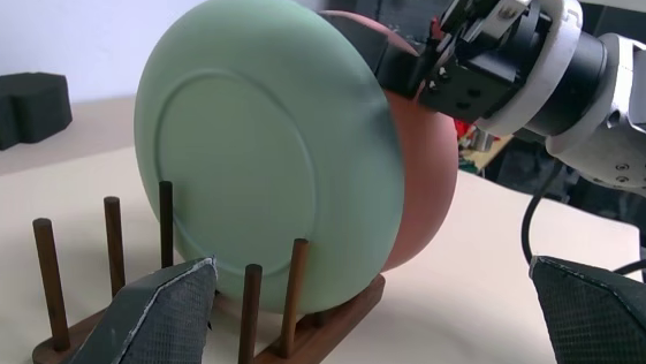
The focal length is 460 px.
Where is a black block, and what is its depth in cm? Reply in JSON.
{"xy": [12, 110], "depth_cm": 50.5}
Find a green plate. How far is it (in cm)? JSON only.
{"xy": [261, 111], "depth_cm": 22.6}
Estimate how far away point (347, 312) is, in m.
0.32
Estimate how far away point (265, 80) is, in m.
0.22
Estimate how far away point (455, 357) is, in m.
0.32
